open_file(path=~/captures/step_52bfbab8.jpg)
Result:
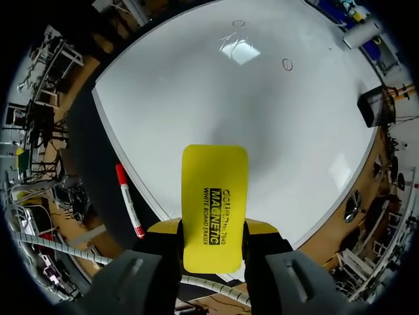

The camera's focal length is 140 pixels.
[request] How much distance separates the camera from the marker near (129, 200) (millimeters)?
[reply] 206 mm
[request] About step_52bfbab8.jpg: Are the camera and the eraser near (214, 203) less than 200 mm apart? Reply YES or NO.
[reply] YES
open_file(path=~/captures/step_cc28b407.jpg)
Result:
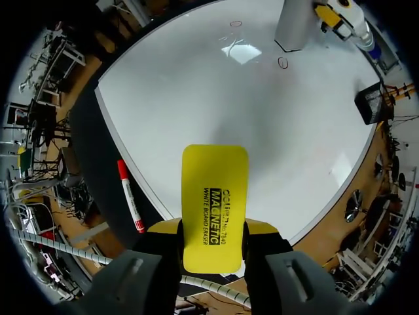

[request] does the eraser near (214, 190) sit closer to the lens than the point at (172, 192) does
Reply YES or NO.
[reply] YES
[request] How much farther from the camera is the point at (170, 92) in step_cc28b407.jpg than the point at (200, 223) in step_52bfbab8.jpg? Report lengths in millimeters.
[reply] 125 mm
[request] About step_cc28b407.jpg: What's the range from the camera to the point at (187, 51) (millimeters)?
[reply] 208 mm
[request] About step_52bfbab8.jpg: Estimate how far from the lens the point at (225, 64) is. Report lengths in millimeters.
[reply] 194 mm
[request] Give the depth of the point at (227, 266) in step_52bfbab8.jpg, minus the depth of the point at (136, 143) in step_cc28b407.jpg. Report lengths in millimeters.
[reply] -135 mm
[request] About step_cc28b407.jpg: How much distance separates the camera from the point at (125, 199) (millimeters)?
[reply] 227 mm
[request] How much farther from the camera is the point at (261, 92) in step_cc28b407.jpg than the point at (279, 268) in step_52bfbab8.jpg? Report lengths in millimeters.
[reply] 155 mm
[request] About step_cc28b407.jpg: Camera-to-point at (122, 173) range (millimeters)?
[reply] 217 mm
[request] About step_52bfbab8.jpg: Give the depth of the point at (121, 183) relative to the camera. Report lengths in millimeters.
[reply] 204 mm
